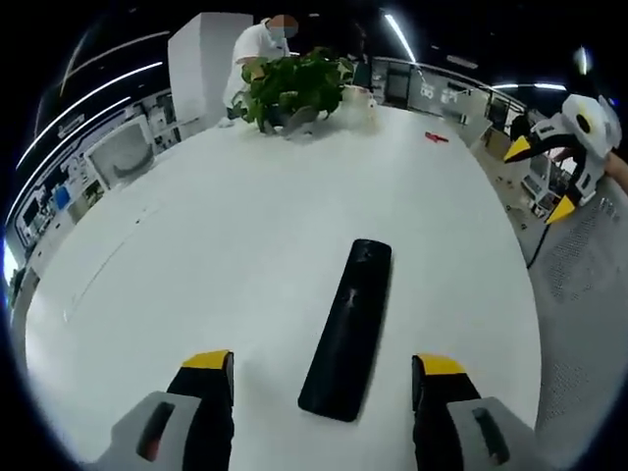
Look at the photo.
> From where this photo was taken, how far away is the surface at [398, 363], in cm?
12.8 cm.
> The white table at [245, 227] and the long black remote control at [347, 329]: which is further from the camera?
The white table.
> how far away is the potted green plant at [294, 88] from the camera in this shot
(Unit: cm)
43.3 cm.
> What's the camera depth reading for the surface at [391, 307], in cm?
16.0 cm.
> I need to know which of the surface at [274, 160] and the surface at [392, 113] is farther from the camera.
The surface at [392, 113].
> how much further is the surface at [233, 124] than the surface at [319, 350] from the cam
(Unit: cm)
59.4 cm.
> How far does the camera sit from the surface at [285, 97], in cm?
43.4 cm.
